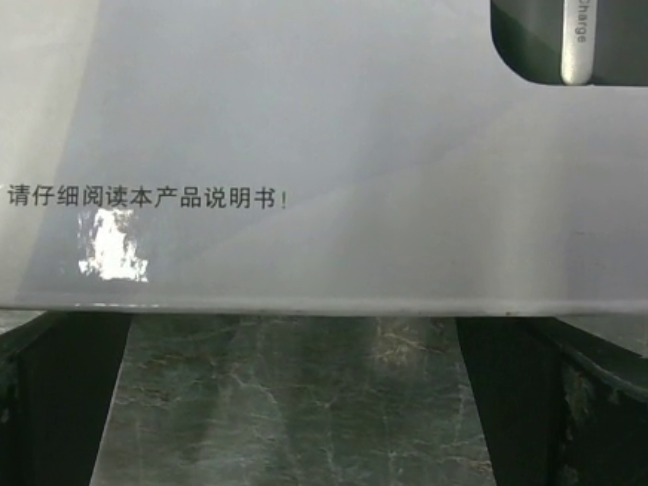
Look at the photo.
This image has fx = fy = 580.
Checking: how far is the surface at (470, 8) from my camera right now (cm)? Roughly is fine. approximately 10 cm
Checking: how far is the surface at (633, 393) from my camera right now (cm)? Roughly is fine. approximately 8 cm
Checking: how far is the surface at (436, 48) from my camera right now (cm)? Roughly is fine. approximately 10 cm
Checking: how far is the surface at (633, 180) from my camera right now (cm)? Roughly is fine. approximately 10 cm
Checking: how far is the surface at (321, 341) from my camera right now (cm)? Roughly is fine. approximately 16 cm
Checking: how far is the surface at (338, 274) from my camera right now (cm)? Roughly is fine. approximately 9 cm
